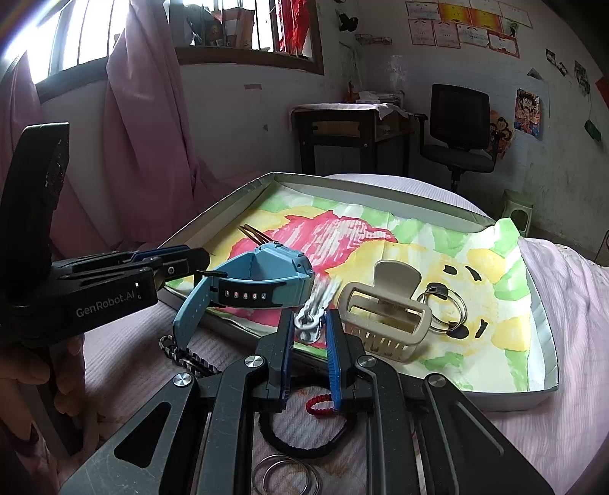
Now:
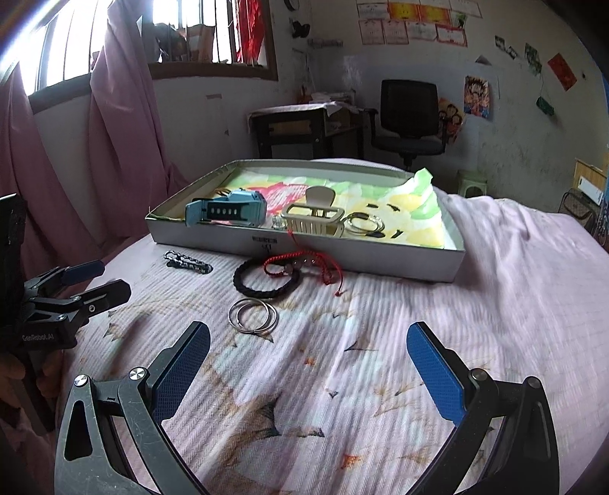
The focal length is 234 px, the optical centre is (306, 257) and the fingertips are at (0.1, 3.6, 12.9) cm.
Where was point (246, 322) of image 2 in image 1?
[277, 488]
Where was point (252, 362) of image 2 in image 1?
out of view
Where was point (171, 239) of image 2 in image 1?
[174, 304]
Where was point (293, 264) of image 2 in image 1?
[350, 406]
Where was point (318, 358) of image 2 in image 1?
out of view
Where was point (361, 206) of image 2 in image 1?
[437, 271]
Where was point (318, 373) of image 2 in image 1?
out of view
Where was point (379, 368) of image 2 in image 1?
out of view
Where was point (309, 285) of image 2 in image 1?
[368, 434]
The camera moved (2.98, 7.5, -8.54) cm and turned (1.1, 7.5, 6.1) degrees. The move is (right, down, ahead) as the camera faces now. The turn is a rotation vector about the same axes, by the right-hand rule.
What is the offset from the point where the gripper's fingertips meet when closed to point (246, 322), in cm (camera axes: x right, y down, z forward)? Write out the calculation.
Same point in image 1: (277, 488)
Lens distortion: too large to triangulate
Depth ≈ 15.4 cm
Right of the camera ≈ -4.1 cm
Down from the camera ≈ 4.5 cm
From the fingertips = (right, down, depth) - fingertips = (-4.1, 4.5, 15.4) - (0.1, 3.6, 12.9) = (-4.2, 0.9, 2.5) cm
Between the fingers? no
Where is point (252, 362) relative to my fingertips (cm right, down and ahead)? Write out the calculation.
Same point in image 1: out of view, so can't triangulate
Depth ≈ 12.9 cm
Right of the camera ≈ -3.3 cm
Down from the camera ≈ 6.4 cm
From the fingertips = (right, down, depth) - fingertips = (-3.3, 6.4, 12.9) - (0.1, 3.6, 12.9) = (-3.4, 2.8, 0.0) cm
Between the fingers? no
